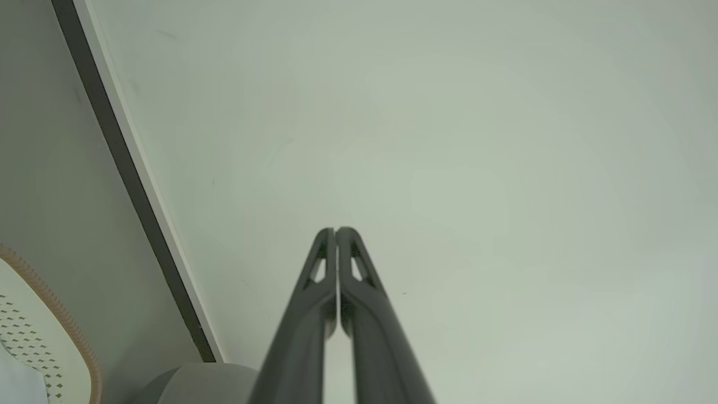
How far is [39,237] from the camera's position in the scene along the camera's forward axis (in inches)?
18.23

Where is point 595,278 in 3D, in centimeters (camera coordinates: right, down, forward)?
(54.9, 17.7, 79.7)

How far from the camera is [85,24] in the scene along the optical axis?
0.524 meters

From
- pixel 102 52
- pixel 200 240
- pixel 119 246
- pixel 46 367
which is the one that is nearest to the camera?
pixel 46 367

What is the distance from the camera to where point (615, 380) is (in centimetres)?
96.4

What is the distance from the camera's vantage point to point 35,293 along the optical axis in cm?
32.5

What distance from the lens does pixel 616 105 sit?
62.3cm

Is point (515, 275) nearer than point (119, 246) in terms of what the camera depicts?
No

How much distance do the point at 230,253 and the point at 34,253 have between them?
1.220ft

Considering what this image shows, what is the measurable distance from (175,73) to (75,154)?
234mm

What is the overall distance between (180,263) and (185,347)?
10.47 inches

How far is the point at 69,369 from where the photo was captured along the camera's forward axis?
379mm

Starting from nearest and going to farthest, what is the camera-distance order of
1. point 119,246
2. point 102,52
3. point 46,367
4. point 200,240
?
point 46,367
point 102,52
point 119,246
point 200,240

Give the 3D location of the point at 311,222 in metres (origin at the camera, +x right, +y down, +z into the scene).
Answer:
(-0.104, 0.046, 0.725)

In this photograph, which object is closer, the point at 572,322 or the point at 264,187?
the point at 264,187

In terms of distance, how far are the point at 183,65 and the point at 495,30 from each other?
541 millimetres

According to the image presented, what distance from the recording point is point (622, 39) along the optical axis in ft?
1.878

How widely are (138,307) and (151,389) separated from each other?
17.6 centimetres

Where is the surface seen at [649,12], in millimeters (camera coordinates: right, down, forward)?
(469, -306, 554)

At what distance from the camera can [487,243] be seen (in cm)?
75.7

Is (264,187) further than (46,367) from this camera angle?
Yes

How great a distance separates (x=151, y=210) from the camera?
702 millimetres

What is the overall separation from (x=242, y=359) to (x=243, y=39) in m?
0.853
